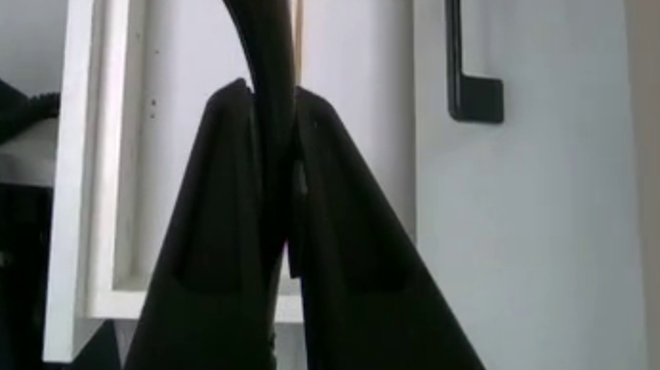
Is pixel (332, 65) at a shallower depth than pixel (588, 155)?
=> No.
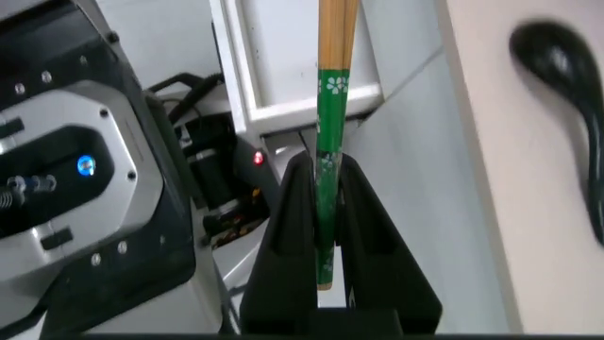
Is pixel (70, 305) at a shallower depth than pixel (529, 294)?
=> No.
